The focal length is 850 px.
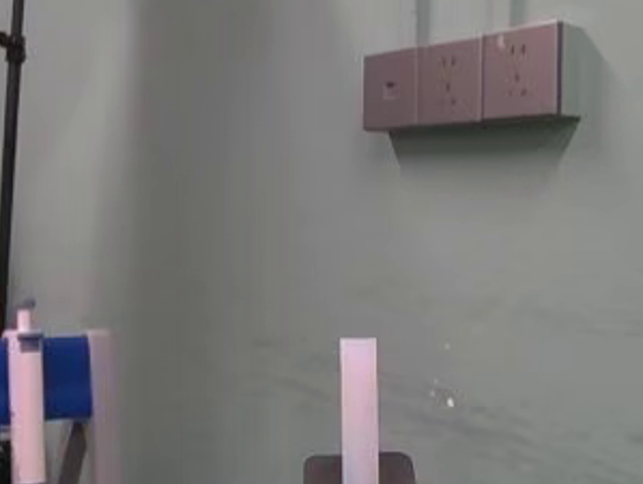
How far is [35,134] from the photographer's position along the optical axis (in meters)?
1.781

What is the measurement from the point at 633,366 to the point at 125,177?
969mm

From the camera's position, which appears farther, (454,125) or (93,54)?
(93,54)

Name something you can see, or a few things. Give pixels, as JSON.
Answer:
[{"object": "rod", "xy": [360, 457]}]

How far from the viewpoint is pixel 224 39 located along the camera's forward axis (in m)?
1.232

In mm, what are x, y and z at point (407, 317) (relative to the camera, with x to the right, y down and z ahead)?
(94, 82, 946)

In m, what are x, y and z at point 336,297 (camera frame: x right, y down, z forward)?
(0.018, 0.066, 1.036)

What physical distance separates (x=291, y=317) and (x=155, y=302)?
0.354m

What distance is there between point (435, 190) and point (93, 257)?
33.17 inches

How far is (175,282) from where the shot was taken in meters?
1.327

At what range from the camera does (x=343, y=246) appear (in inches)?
40.39

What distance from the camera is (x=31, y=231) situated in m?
1.790

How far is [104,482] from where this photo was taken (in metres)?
0.722

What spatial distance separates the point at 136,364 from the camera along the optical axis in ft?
4.665

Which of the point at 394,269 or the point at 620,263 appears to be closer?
the point at 620,263

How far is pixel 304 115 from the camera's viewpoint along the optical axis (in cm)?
108.6

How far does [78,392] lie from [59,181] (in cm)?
104.2
